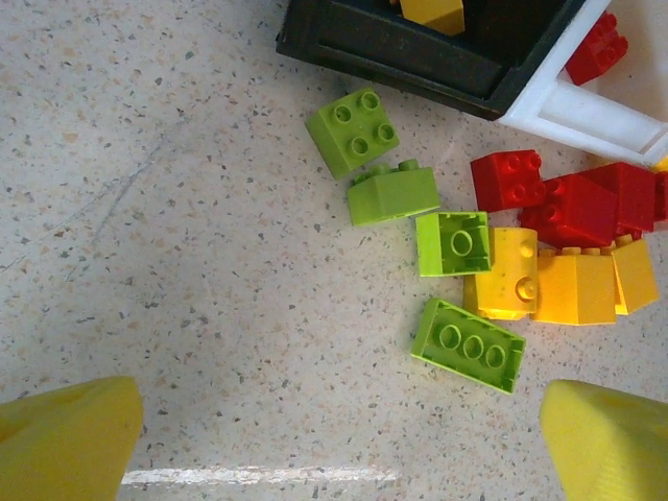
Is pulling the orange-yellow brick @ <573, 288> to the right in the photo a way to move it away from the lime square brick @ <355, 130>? yes
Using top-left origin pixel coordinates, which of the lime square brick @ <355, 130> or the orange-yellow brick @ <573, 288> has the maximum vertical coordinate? the orange-yellow brick
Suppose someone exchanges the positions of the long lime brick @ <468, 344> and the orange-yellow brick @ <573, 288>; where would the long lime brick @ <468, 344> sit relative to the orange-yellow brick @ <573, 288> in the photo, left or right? right
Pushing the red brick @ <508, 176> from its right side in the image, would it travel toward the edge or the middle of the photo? the middle
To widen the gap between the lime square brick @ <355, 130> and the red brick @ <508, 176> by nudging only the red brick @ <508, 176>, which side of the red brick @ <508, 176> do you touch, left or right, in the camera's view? left
